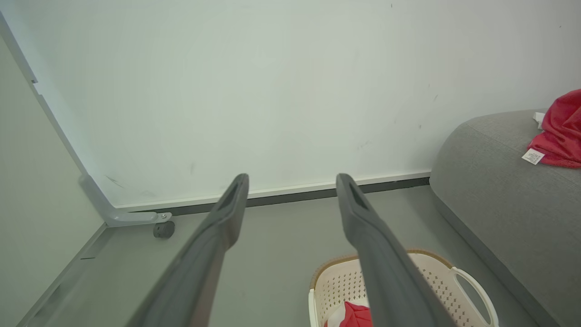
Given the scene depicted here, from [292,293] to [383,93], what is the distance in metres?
0.616

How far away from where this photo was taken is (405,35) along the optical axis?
0.573m

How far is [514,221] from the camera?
1.424 ft

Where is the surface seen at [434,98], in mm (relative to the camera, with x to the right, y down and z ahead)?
(446, -233, 674)

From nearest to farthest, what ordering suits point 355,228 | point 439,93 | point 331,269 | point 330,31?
point 355,228, point 331,269, point 330,31, point 439,93

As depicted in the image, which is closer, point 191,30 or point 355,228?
point 355,228

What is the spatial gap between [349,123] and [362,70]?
0.501ft

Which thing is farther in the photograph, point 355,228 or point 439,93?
point 439,93

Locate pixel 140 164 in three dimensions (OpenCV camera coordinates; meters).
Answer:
(-0.473, -0.026, 0.679)

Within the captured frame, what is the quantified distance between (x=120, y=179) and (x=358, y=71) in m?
0.810

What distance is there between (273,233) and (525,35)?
0.968 metres

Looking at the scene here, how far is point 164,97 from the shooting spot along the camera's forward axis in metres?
0.589

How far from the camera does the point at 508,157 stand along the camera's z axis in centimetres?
45.6

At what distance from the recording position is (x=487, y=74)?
2.137 ft

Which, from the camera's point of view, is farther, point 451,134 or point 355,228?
point 451,134

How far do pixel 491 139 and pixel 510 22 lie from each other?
38.2 cm

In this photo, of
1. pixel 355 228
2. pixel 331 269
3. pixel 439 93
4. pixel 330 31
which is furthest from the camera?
pixel 439 93

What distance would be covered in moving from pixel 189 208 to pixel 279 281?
1.371 feet

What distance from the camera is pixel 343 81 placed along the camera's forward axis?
61.9 cm

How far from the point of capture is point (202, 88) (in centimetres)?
58.9

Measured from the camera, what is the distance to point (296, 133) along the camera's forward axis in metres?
0.686

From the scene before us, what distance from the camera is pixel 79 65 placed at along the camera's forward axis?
522 mm

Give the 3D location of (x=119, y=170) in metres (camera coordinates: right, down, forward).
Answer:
(-0.546, -0.006, 0.681)
